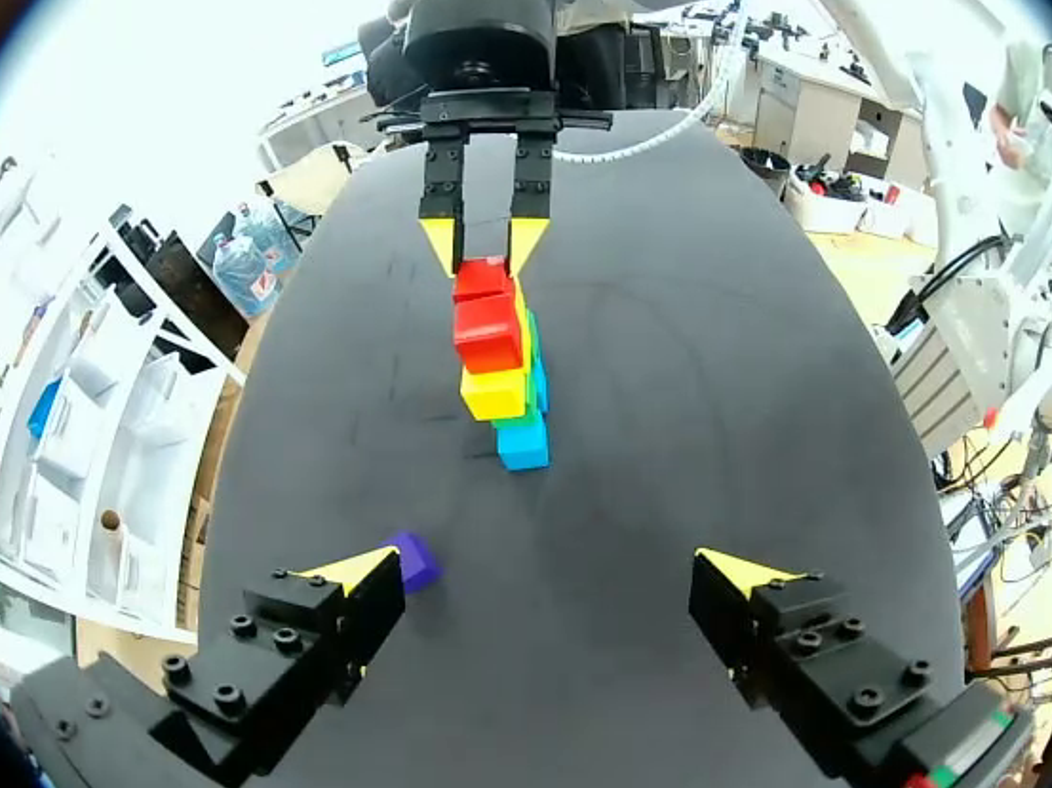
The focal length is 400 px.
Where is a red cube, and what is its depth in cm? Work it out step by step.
Position in the image: (486, 322)
Edges: (480, 297), (493, 370)
Apparent span = √((493 − 480)² + (370 − 297)²) = 74 px
Physical span ≈ 4.0 cm
Distance = focal length × physical span ÷ apparent span = 400 × 4.0 ÷ 74 = 21.6 cm
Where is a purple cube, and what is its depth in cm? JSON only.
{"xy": [419, 570], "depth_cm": 22.9}
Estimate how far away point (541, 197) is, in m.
0.202
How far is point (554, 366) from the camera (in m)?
0.326
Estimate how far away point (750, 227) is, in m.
0.393
